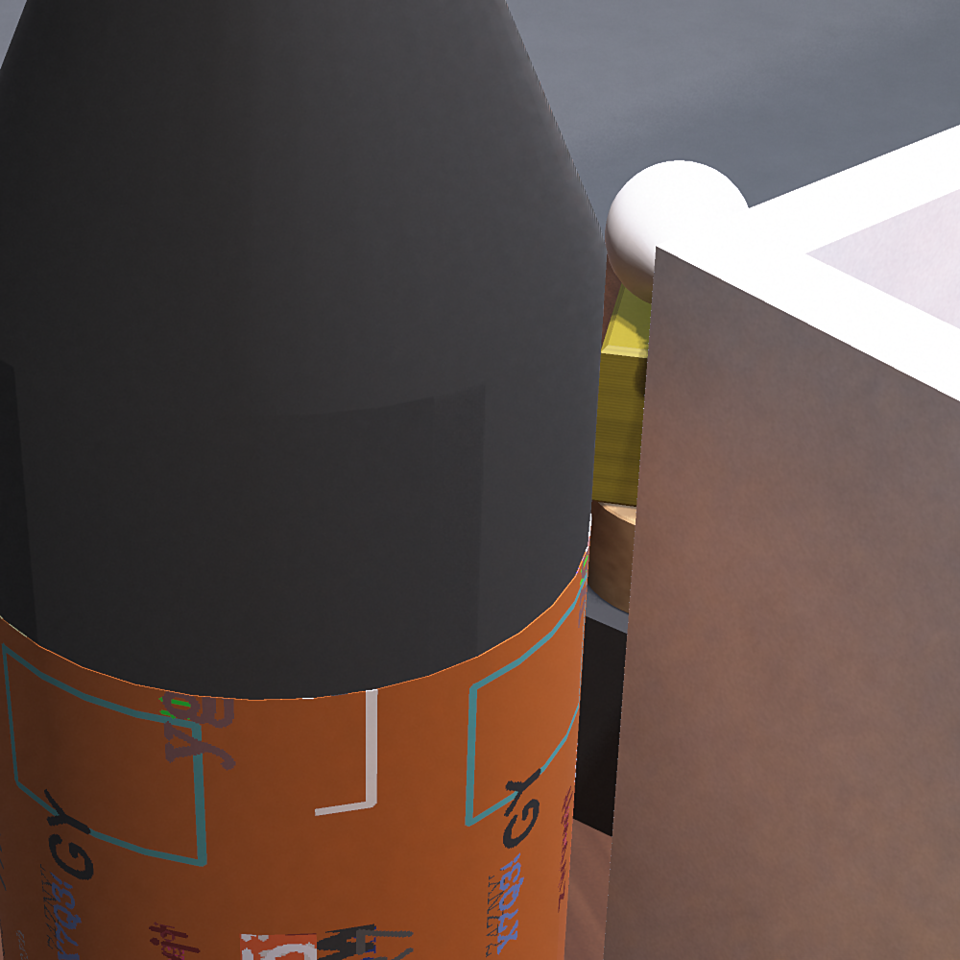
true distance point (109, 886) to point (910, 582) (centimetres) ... 10.3
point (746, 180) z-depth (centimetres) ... 233.4
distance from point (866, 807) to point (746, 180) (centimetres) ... 205.1
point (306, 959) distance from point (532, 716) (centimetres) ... 3.9
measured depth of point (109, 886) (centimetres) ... 28.4
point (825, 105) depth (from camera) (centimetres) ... 249.0
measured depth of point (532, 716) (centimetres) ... 28.6
